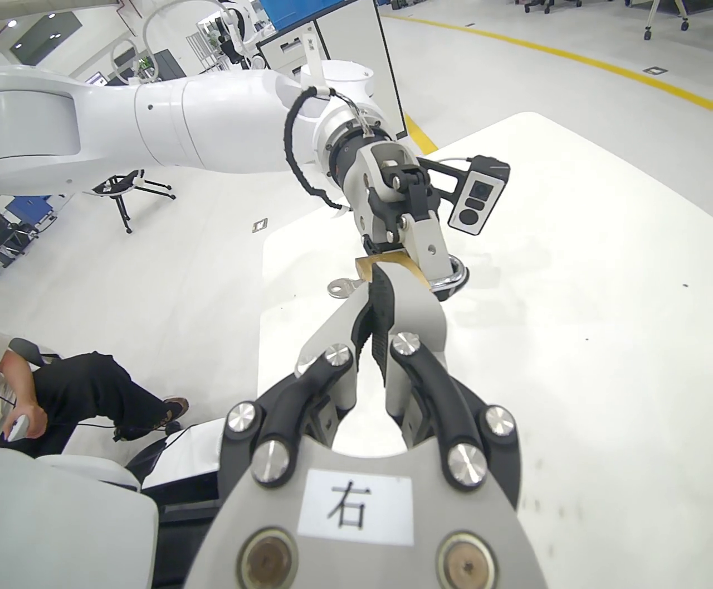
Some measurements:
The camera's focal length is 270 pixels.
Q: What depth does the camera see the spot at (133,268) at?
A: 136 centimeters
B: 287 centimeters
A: B: 287 centimeters
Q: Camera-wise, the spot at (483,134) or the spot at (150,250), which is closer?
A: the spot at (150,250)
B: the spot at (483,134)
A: B: the spot at (483,134)
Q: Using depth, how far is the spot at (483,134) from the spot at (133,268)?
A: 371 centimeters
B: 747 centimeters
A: A: 371 centimeters
